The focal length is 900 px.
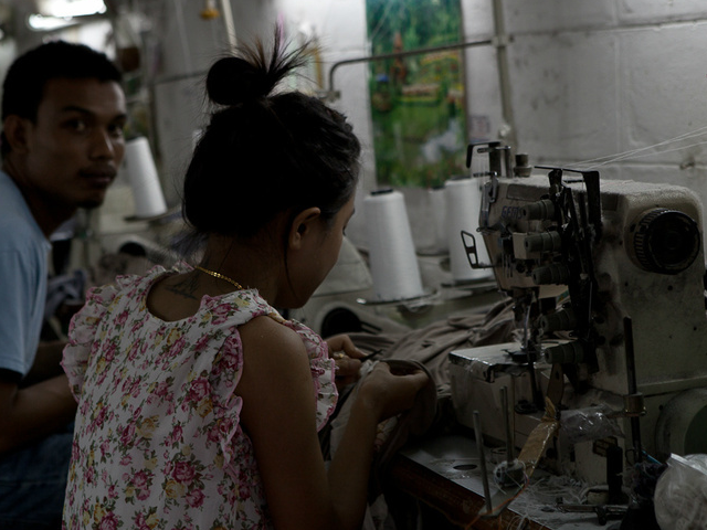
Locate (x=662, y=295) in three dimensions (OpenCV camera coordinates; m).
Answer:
(0.45, 0.04, 1.35)

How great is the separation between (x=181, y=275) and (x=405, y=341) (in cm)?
66

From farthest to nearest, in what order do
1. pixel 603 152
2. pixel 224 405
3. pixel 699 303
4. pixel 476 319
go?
pixel 603 152 > pixel 476 319 > pixel 699 303 > pixel 224 405

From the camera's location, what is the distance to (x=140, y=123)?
437 cm

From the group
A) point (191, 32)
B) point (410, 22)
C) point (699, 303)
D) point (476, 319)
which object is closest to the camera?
point (699, 303)

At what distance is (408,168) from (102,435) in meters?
1.78

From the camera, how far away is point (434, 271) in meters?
2.35

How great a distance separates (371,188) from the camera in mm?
3051

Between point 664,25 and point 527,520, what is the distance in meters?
1.25

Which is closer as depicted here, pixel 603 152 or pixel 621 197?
pixel 621 197

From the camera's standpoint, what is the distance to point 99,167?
2.16 m

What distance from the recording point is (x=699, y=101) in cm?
194

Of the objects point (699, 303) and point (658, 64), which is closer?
point (699, 303)

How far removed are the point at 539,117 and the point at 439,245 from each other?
1.40 ft

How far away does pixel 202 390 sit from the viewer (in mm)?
1164

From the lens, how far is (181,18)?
4043mm

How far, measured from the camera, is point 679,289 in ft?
4.45

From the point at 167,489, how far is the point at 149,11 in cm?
377

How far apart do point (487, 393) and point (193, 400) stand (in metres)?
0.56

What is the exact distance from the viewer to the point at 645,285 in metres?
1.33

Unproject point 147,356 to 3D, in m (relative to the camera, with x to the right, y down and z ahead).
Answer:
(-0.28, 0.13, 1.23)

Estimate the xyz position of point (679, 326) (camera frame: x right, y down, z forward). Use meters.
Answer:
(0.48, 0.09, 1.36)

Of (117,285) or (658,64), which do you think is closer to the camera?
(117,285)
